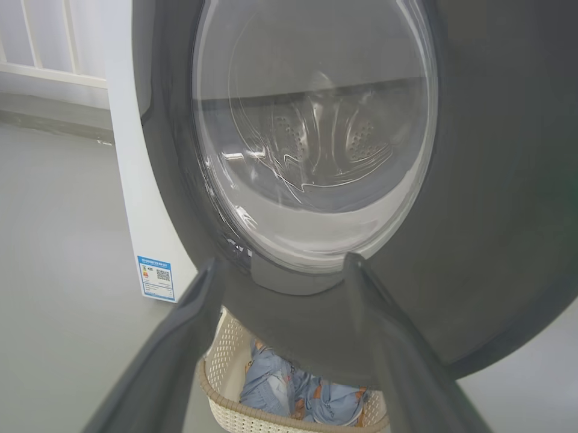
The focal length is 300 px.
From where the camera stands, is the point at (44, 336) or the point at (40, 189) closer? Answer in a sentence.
It's the point at (44, 336).
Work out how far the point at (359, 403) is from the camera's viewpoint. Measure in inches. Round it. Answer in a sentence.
I'd estimate 17 inches.
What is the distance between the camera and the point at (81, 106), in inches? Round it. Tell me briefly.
Around 59 inches.
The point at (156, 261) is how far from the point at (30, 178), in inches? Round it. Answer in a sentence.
I'd say 32 inches.
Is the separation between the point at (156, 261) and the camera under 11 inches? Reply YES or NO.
NO
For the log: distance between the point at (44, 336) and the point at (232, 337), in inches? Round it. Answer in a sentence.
I get 14 inches.
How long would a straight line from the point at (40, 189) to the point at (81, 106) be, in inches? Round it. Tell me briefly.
approx 29 inches
